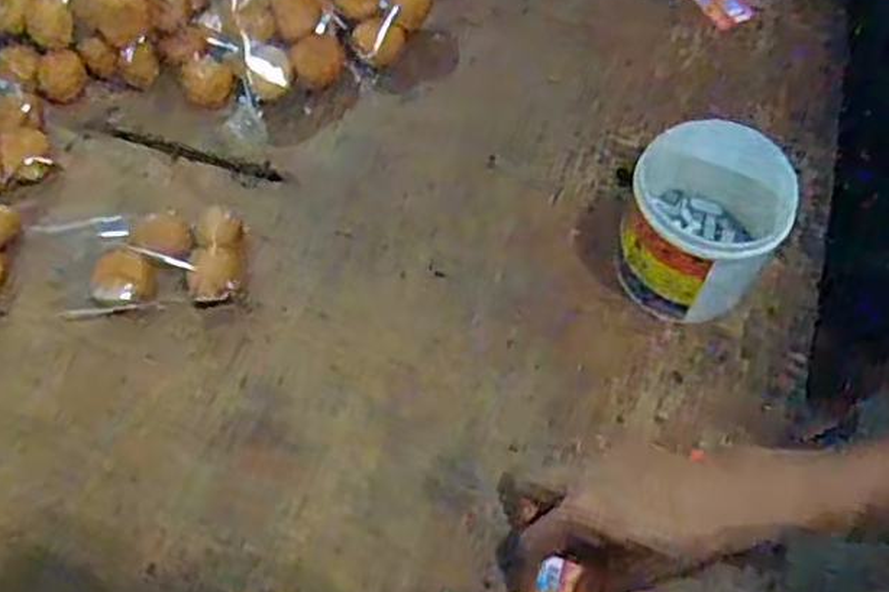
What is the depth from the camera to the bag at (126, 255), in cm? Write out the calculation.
Edges: (32, 232), (236, 216)
True size across the view ≈ 17.3 cm
Size in pixels = √((236 − 32)² + (232 − 216)²) = 205 px
Focal length ≈ 860 px
Depth = focal length × true size / size in pixels = 860 × 17.3 / 205 = 72.6 cm
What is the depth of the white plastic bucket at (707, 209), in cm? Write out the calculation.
Edges: (707, 118), (707, 321)
True size across the view ≈ 15.4 cm
Size in pixels = 321 − 118 = 203 px
Depth = focal length × true size / size in pixels = 860 × 15.4 / 203 = 65.2 cm
